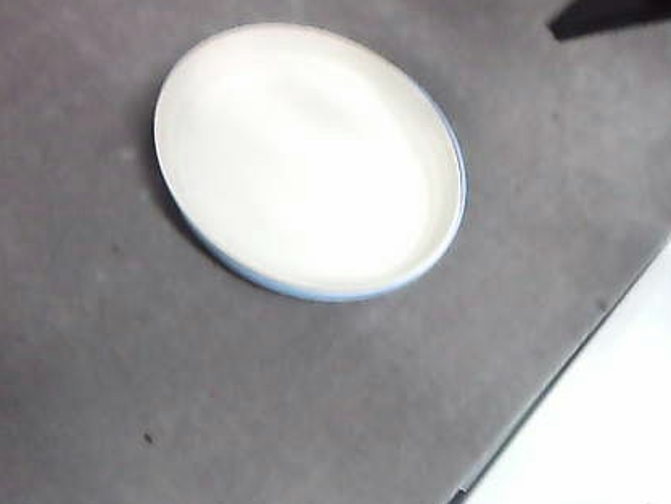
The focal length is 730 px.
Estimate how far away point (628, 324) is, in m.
0.52
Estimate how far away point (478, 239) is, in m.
0.52
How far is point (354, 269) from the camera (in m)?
0.47
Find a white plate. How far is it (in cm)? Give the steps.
Location: (311, 161)
Opposite edges: (195, 48), (420, 273)
Size in the image = √((420 - 195)² + (273 - 48)²) = 318 px
True size ≈ 20.5 cm
Distance = focal length × true size / size in the image = 730 × 20.5 / 318 = 47.1 cm
